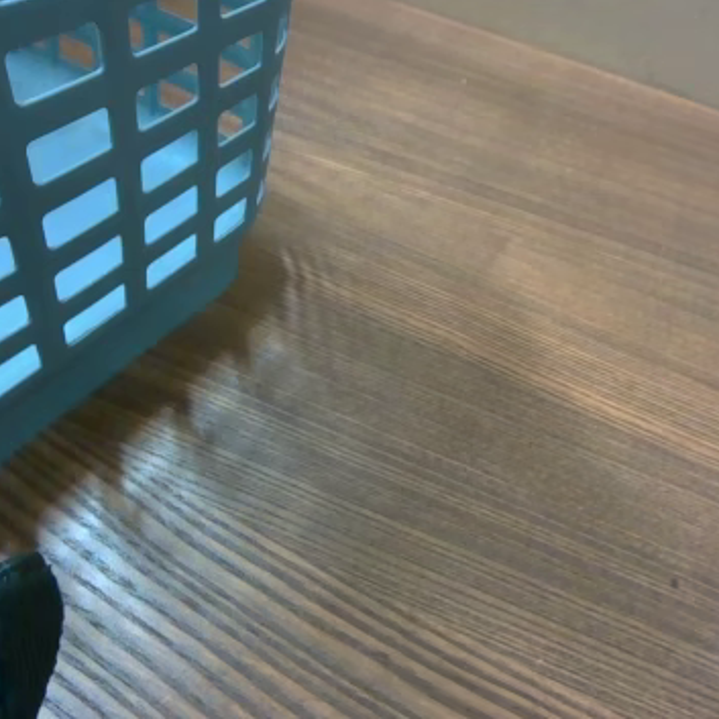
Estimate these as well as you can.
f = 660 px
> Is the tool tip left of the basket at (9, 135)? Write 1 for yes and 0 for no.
0
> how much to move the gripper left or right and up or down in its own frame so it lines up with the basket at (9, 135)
It's 9.1 centimeters to the left and 5.1 centimeters up.
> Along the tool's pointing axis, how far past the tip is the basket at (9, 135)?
Looks like 8.8 centimeters.
